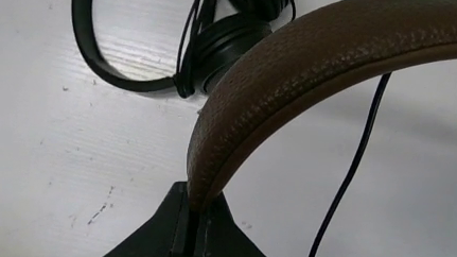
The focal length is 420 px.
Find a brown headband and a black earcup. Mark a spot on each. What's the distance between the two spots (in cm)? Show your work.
Brown headband: pixel (356, 39), depth ≈ 9.4 cm
Black earcup: pixel (229, 37), depth ≈ 27.6 cm
Offset across the image ≈ 5.3 cm
Depth offset = 27.6 - 9.4 = 18.2 cm
Total distance = √(offset across the image² + depth offset²) = √(5.3² + 18.2²) = 19.0 cm
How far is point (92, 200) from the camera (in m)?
0.353
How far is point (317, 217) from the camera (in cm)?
34.6
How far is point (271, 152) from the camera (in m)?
0.344
